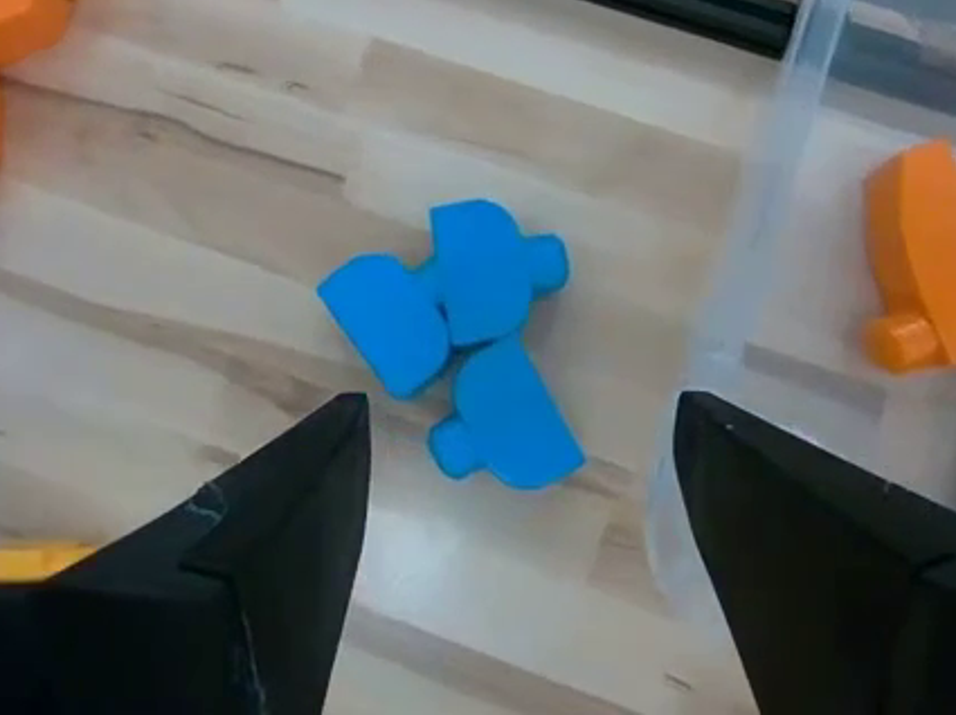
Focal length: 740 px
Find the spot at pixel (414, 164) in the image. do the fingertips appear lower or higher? lower
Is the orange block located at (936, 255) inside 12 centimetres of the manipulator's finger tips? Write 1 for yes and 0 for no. 0
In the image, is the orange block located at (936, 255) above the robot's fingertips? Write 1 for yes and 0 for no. 1
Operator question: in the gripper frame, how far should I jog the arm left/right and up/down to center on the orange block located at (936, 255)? right 19.1 centimetres, down 3.5 centimetres
